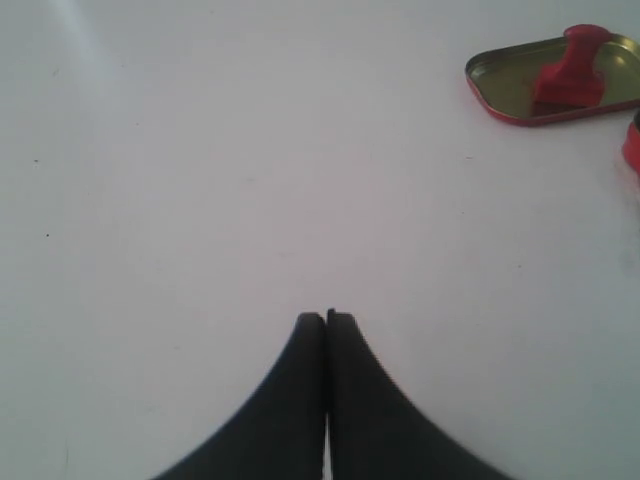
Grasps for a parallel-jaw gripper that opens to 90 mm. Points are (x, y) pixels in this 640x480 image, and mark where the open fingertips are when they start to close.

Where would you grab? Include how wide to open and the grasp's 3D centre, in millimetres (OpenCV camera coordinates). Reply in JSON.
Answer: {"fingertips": [[518, 65], [629, 73]], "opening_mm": 70, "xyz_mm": [172, -101, 338]}

